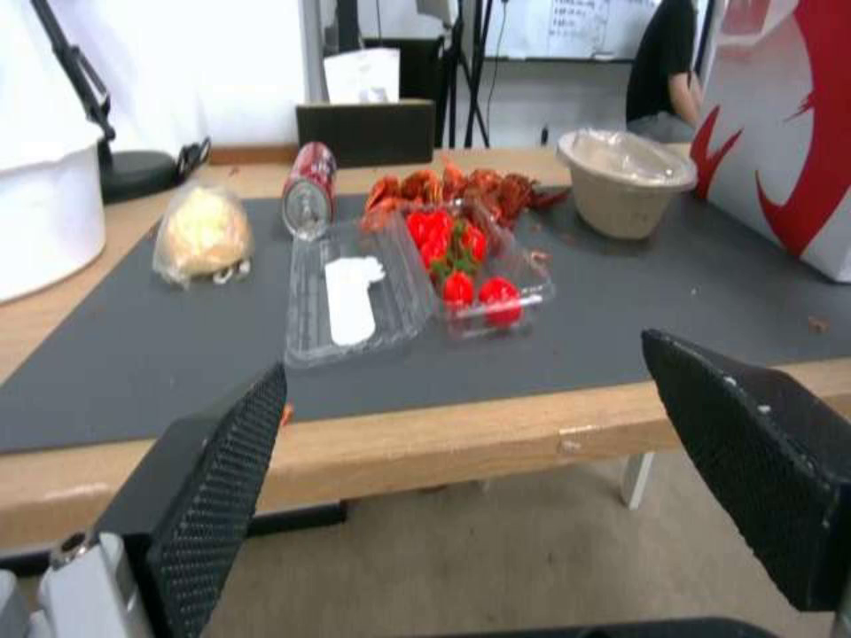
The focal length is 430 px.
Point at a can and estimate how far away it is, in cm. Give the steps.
Pixel: (308, 187)
Endpoints: (282, 190), (332, 192)
Size in the image = sqrt((332 - 282)^2 + (192 - 190)^2) = 50 px
Physical size ≈ 5.3 cm
Distance = focal length * physical size / size in the image = 430 * 5.3 / 50 = 45.6 cm
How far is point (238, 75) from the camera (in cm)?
71.2
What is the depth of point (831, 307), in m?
0.383
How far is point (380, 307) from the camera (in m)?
0.360
